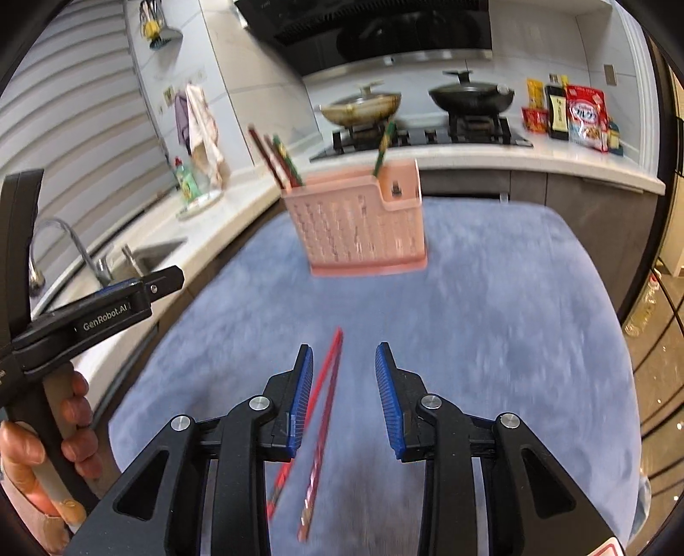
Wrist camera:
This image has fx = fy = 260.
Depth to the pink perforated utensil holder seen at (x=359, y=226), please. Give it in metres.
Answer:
0.345 meters
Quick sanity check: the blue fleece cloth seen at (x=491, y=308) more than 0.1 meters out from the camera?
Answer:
Yes
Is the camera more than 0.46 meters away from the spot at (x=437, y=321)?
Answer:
No
